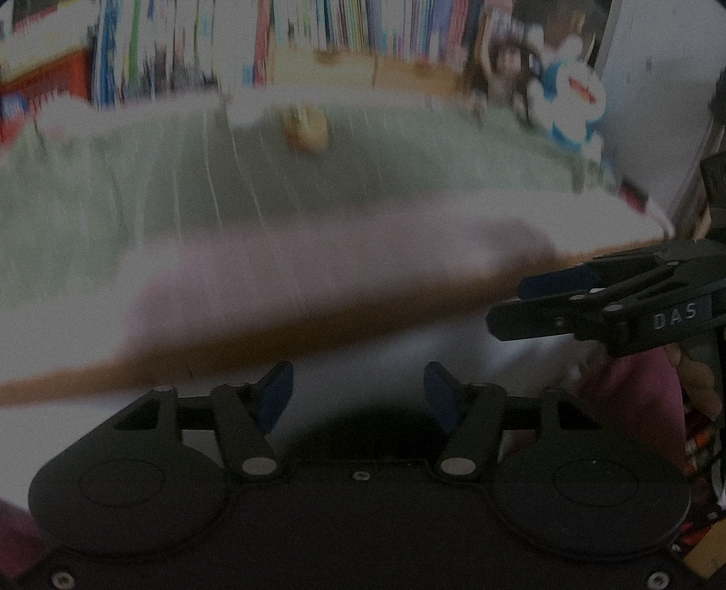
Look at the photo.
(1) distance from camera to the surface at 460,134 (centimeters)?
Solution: 48.9 cm
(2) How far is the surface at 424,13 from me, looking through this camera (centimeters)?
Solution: 61.4 cm
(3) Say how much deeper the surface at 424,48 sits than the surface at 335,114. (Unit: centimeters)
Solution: 23.3 cm
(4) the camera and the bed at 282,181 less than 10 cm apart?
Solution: no
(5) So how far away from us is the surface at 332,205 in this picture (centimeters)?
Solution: 25.6 cm
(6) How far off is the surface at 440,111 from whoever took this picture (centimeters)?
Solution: 60.3 cm
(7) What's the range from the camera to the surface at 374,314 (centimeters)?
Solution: 20.1 cm
